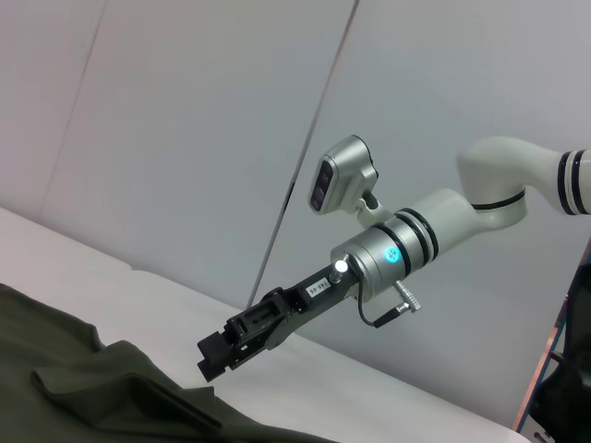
please estimate depth for pixel x=525, y=343
[millimetres]
Answer:
759 mm
distance pixel x=567, y=246 and pixel x=525, y=343
[millimetres]
Answer:
140 mm
At what distance from the camera does pixel x=567, y=246 appear, in millimetres?
Answer:
747 mm
What's the z-distance of pixel x=325, y=75 from the camera, in millimetres?
Answer:
822 mm
How far is pixel x=576, y=257 from me, looking through this camera, in millimetres?
Answer:
745 mm
In this picture, how far from the camera is pixel x=48, y=214, in millimetres?
Answer:
934 mm
what depth is pixel x=54, y=109 at
[millimetres]
Answer:
930 mm
